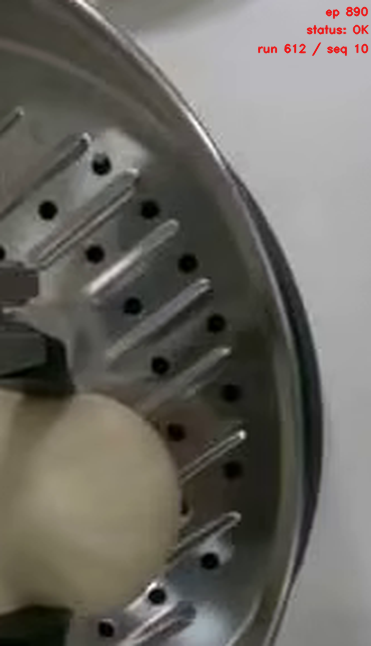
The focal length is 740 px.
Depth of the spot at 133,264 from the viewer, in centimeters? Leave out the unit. 26.6
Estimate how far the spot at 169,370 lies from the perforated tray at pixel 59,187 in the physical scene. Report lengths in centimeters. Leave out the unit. 7.3
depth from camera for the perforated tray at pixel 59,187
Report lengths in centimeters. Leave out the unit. 27.1
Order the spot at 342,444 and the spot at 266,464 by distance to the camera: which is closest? spot at 266,464
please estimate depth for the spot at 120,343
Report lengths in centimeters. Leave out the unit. 26.7
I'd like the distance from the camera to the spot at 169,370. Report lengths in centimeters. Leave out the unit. 26.4
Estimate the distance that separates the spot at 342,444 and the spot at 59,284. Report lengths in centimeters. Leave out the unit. 19.7
